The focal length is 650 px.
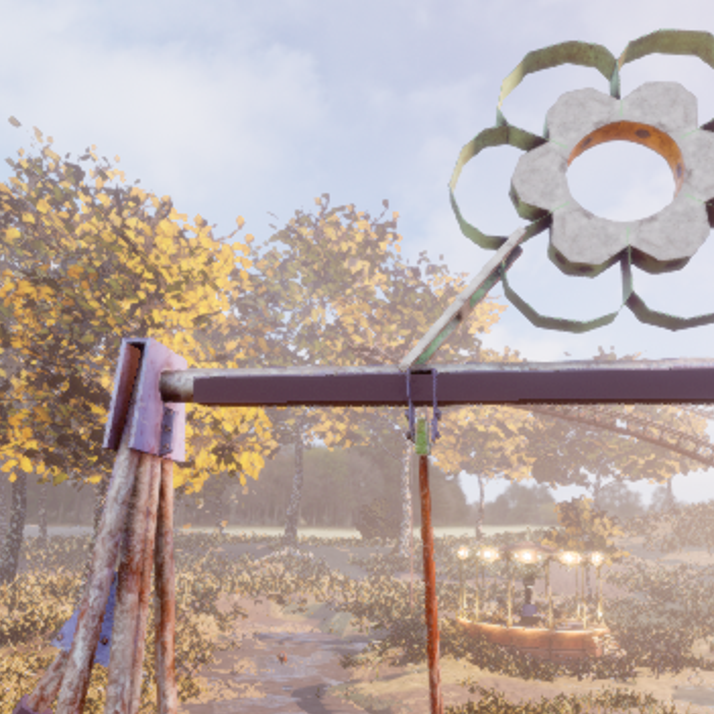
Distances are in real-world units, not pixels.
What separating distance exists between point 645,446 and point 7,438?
55.8m

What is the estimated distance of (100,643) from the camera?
222 cm

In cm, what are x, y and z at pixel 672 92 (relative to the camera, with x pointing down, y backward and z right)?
(-93, -242, 111)

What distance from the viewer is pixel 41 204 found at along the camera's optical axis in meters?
38.2

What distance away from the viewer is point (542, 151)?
2.45 meters

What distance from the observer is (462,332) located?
7676 cm

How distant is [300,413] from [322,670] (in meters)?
45.2

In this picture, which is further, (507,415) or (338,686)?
(507,415)

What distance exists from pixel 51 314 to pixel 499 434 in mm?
53935

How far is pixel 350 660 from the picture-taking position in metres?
29.6

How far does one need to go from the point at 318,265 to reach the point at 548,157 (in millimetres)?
72861

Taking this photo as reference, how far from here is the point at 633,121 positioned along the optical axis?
2.42 m

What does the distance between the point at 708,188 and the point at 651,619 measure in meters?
47.1

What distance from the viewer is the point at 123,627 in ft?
7.21

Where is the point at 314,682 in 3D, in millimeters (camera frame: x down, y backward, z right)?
(13471, -26019, -1804)

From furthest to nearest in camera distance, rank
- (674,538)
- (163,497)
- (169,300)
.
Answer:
(674,538), (169,300), (163,497)

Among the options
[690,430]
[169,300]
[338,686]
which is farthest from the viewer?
[690,430]

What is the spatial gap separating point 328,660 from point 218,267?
19702mm

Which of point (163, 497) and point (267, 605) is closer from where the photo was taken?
point (163, 497)

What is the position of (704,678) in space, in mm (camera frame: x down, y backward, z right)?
(14213, -28627, 15229)

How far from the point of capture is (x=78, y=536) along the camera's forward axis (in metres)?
76.7

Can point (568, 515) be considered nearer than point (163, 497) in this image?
No

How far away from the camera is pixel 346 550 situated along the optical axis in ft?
253
